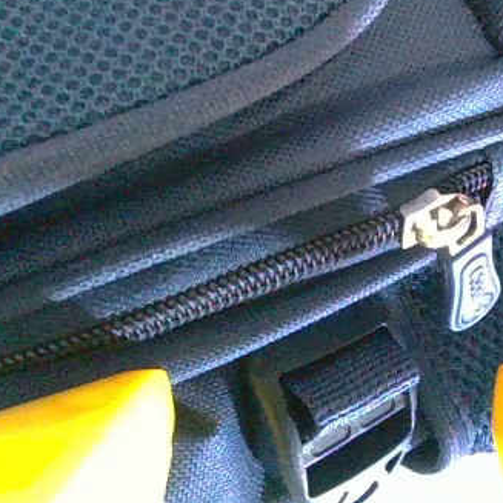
(1) Measured perpendicular to the gripper's pointing axis, is the zip @ (442,220) at most 0.05m away?
Solution: Yep
(2) For the black strap buckle @ (336,385), the stationary target, which direction must the zip @ (442,220) be moved horizontally in the image?
Solution: left
(3) On screen, must the black strap buckle @ (336,385) move down or up to reach the zip @ (442,220)?
Solution: up
(4) Does the gripper undershoot the black strap buckle @ (336,385) with its fingertips when it advances 0.02m in its pointing direction?
Solution: Nope
